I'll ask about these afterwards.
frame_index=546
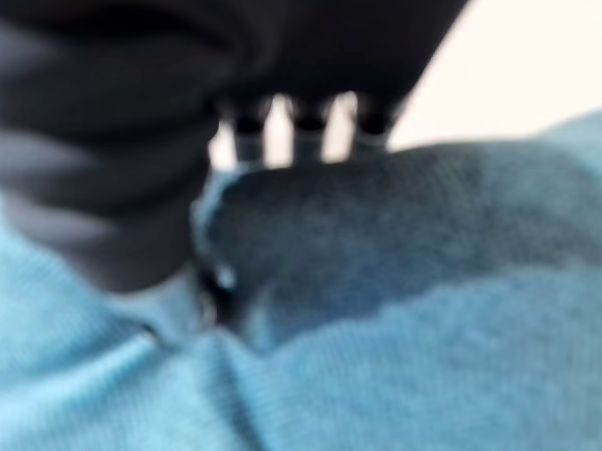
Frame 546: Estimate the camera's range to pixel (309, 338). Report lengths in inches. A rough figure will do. The camera is 4 inches from pixel (309, 338).
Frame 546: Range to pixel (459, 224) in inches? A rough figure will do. The camera is 4 inches from pixel (459, 224).
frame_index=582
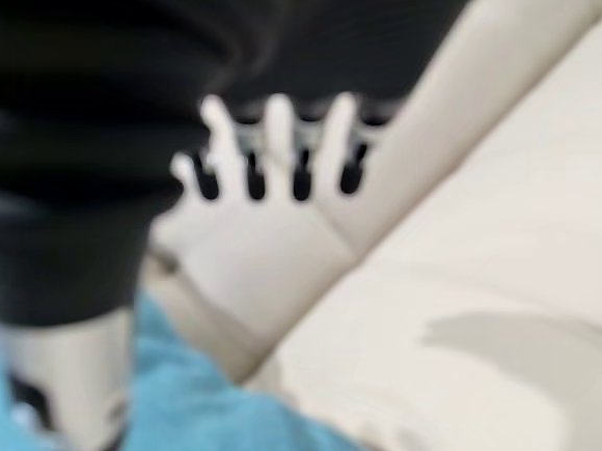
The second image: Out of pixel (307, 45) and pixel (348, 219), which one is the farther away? Pixel (348, 219).
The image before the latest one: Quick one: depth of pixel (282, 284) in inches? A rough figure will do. Depth: 4 inches.
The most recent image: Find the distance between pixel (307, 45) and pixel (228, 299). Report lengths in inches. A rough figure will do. Somewhere around 19 inches.
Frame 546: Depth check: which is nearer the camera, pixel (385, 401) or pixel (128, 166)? pixel (128, 166)
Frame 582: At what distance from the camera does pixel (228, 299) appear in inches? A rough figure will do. The depth is 20 inches.
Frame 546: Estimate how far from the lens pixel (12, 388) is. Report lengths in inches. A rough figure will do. Estimated at 3 inches.
